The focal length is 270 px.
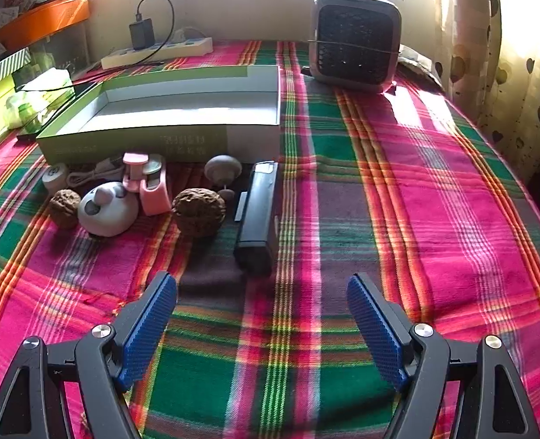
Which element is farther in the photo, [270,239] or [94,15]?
[94,15]

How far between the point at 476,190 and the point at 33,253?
372 millimetres

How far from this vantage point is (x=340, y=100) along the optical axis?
0.946 feet

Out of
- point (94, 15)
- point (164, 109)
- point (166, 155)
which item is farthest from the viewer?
point (94, 15)

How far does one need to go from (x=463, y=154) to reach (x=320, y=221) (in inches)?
7.87

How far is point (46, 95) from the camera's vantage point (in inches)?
11.89

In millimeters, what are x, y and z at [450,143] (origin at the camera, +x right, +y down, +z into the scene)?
(203, -81, 242)

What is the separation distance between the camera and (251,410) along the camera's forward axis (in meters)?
0.095

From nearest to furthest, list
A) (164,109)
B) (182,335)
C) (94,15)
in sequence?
(182,335) < (164,109) < (94,15)

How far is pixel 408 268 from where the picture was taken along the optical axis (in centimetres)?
14.4

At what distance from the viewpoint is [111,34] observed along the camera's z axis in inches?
18.77

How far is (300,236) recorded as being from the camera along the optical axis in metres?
0.161

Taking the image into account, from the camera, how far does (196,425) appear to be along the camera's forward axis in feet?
0.292

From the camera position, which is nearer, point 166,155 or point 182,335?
point 182,335

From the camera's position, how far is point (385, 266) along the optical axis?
0.477 ft

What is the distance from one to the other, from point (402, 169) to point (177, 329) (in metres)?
0.204

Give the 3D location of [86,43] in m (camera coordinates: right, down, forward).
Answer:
(-0.477, -0.452, 0.462)

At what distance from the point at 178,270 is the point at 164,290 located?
0.047 meters

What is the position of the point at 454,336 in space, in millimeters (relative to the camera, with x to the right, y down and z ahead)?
(102, 66, 113)

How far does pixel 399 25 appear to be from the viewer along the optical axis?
232 mm

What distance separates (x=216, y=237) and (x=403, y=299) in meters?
0.115

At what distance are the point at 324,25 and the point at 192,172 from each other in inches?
9.58

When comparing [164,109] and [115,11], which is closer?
[164,109]
